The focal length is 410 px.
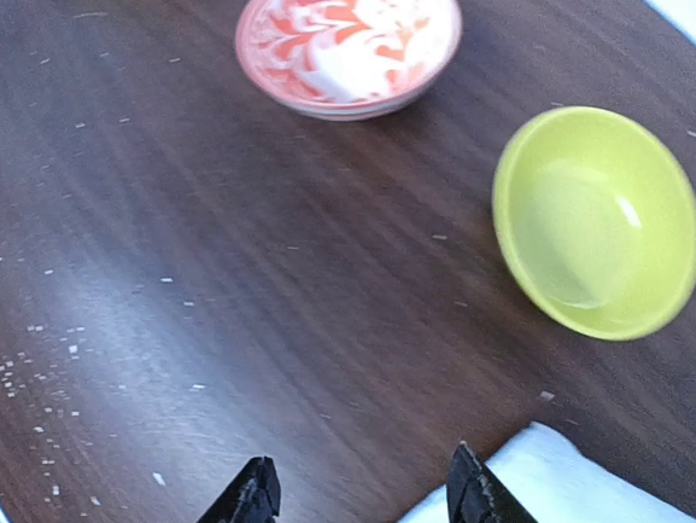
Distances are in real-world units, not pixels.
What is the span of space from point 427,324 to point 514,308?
1.91 inches

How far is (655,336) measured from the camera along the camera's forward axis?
194 millimetres

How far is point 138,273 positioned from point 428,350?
0.594ft

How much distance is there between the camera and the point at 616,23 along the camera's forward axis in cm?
23.4

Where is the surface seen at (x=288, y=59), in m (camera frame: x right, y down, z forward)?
(-0.035, -0.118, 0.220)

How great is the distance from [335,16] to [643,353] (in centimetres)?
27.8

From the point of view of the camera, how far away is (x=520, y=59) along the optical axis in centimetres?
23.5

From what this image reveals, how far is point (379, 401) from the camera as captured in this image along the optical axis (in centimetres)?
20.7

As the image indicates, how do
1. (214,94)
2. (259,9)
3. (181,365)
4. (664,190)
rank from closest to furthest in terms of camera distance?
1. (664,190)
2. (259,9)
3. (181,365)
4. (214,94)

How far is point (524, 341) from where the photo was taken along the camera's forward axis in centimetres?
20.4

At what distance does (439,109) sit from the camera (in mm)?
233

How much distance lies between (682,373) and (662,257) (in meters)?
0.084

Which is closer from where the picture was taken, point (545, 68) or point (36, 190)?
point (545, 68)

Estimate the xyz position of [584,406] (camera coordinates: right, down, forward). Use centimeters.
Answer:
(13.2, 8.2, 19.3)

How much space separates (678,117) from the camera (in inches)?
8.49

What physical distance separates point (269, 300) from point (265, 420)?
67 mm

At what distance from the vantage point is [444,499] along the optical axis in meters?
0.179

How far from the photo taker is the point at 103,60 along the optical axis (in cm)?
27.6

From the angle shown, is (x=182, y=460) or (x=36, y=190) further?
(x=36, y=190)

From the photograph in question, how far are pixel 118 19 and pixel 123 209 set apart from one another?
0.641 feet

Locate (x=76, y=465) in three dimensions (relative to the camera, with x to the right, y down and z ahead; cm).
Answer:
(-18.9, 14.2, 21.7)

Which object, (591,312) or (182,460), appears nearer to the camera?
(591,312)

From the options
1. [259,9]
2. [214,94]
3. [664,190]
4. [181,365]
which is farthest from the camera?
[214,94]
